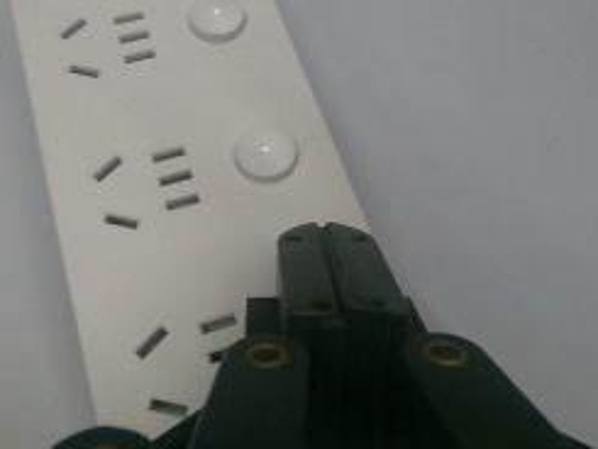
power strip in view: true
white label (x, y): not visible
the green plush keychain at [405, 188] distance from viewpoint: no green plush keychain in view
